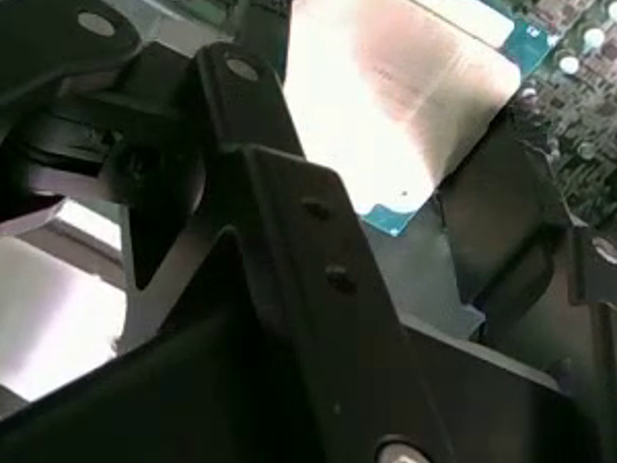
From the viewpoint of this photo, point (x=274, y=7) is 13.2 cm away.
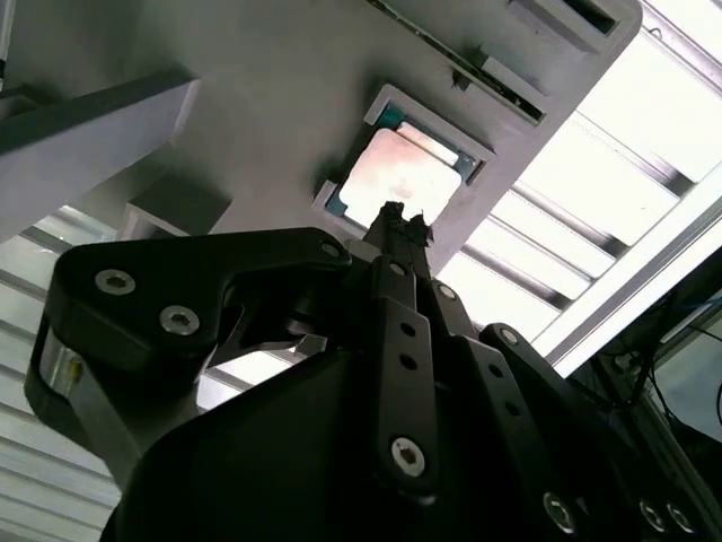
From the viewpoint of this photo, point (x=440, y=286) is 13.1 cm away.
